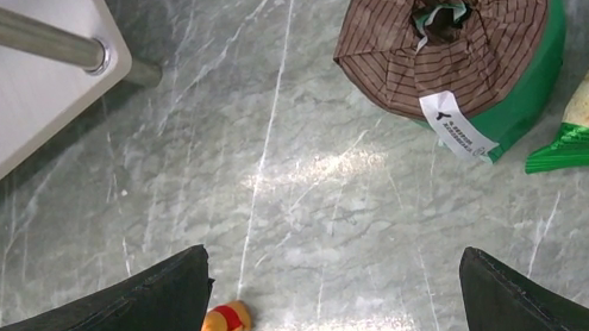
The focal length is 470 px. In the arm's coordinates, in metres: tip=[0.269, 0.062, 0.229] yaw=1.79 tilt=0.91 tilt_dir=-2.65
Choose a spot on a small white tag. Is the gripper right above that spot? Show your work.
Small white tag: pixel (453, 129)
Where the gripper would land: (440, 222)
Gap right in the picture ≈ 0.023 m
Gap up in the picture ≈ 0.056 m
Picture right, in the arm's axes = (cos(yaw), sin(yaw)) = (cos(1.79), sin(1.79)) = (-0.217, 0.976)
Picture up, in the arm's axes = (-sin(yaw), cos(yaw)) = (-0.976, -0.217)
Move = gap right × picture right + gap up × picture up = 0.023 × (-0.217, 0.976) + 0.056 × (-0.976, -0.217) = (-0.060, 0.010) m
New position = tip + move = (0.269, 0.062) + (-0.060, 0.010) = (0.209, 0.072) m
Distance to move = √((-0.060)² + 0.010²) = 0.061 m
Lined up (within 0.02 m)? 0.061 ≥ 0.02, so no
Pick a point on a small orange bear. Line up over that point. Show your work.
Small orange bear: pixel (229, 322)
Where the gripper would land: (440, 222)
Gap right in the picture ≈ -0.168 m
Gap up in the picture ≈ -0.083 m
Picture right, in the arm's axes = (cos(yaw), sin(yaw)) = (cos(1.79), sin(1.79)) = (-0.217, 0.976)
Picture up, in the arm's axes = (-sin(yaw), cos(yaw)) = (-0.976, -0.217)
Move = gap right × picture right + gap up × picture up = -0.168 × (-0.217, 0.976) + (-0.083) × (-0.976, -0.217) = (0.117, -0.146) m
New position = tip + move = (0.269, 0.062) + (0.117, -0.146) = (0.386, -0.084) m
Distance to move = √(0.117² + (-0.146)²) = 0.187 m
Lined up before the move (within 0.02 m)? 0.187 ≥ 0.02, so no
